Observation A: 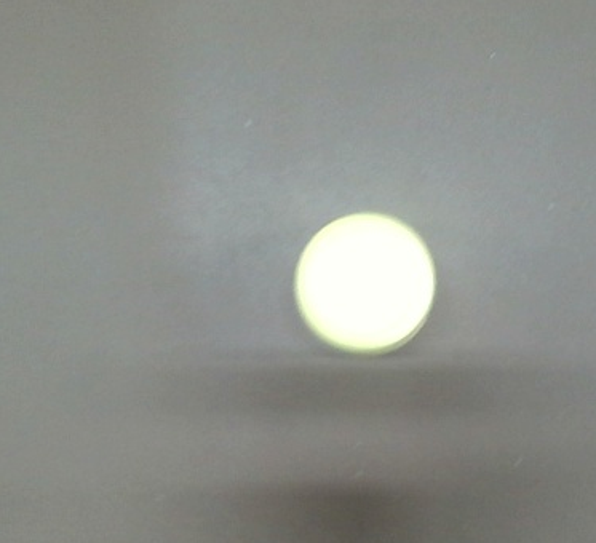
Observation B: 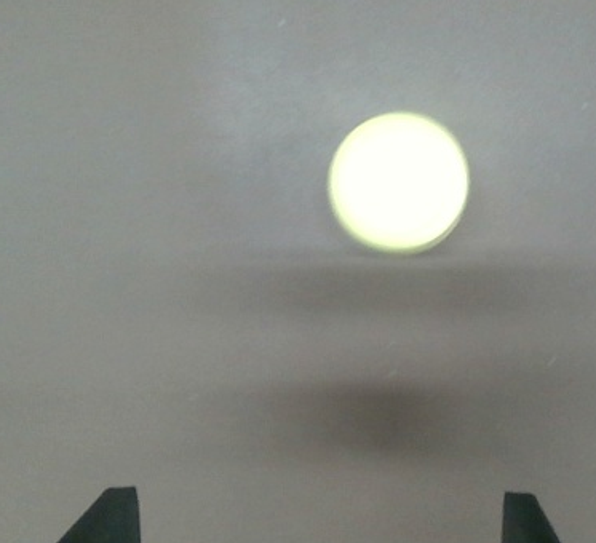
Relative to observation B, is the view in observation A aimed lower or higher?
Higher.

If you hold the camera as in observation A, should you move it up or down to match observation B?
Down.

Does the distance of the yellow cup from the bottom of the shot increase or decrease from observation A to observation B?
Increase.

